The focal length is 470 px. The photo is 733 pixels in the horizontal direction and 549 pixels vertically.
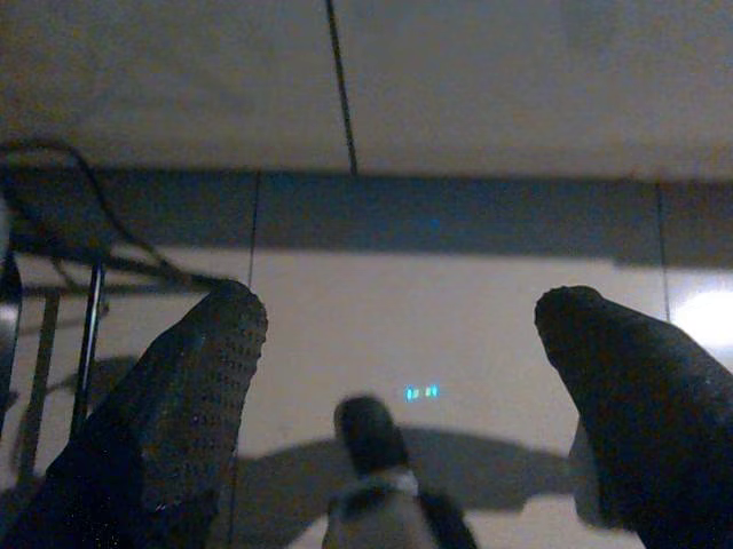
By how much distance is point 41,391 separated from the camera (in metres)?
0.649

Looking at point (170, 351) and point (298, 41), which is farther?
point (298, 41)

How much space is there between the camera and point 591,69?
388 mm

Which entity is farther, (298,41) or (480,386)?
(480,386)

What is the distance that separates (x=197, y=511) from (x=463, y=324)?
58.4 cm

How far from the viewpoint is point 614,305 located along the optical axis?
0.277 feet

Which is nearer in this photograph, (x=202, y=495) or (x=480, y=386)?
(x=202, y=495)

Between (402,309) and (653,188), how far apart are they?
38.8 centimetres

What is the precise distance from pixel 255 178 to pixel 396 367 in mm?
335

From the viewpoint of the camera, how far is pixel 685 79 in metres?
0.397

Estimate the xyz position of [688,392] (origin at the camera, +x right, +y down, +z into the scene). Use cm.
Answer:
(4.3, 1.6, 6.2)

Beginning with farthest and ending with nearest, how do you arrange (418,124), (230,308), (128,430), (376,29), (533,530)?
1. (533,530)
2. (418,124)
3. (376,29)
4. (230,308)
5. (128,430)

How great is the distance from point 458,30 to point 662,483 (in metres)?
0.360

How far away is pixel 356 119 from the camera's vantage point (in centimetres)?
48.3

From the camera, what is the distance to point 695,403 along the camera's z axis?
0.061 metres

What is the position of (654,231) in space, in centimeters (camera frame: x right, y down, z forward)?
(39.4, -6.2, 63.5)

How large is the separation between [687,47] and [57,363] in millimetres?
801

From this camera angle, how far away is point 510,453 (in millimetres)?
604

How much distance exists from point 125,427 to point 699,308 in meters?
0.733

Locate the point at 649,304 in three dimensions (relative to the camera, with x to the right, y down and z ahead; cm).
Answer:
(38.1, 3.8, 62.5)

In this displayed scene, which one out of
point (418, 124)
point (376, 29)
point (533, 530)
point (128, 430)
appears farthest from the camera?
point (533, 530)

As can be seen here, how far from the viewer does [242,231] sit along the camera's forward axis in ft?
2.194

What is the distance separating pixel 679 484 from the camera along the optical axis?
0.200 ft
